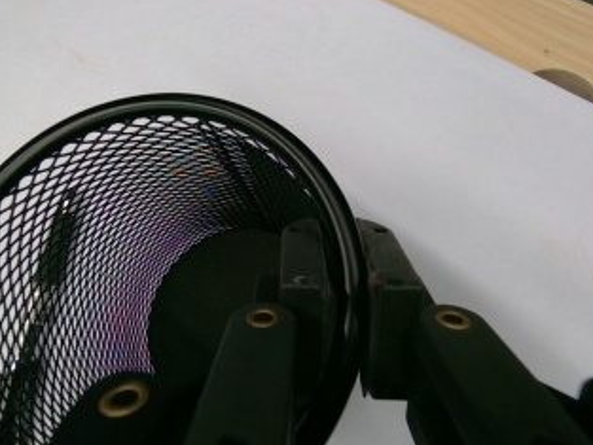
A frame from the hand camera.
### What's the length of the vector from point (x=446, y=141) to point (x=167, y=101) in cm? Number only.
16.1

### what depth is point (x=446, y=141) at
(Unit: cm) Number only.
22.7

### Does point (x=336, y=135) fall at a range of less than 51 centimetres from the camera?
Yes.

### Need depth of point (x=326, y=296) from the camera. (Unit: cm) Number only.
7.9

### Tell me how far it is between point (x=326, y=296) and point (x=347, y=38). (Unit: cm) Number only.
22.2

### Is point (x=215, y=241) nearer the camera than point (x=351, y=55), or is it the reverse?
point (x=215, y=241)

